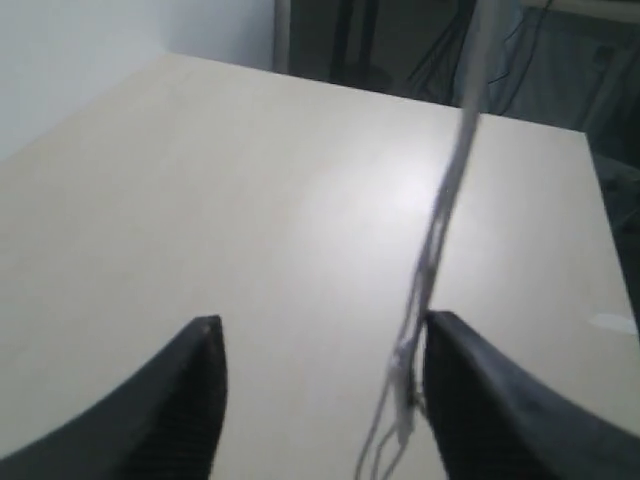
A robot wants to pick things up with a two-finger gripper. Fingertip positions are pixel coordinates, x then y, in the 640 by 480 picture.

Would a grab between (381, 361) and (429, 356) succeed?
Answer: Yes

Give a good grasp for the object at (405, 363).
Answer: [[382, 352], [427, 361]]

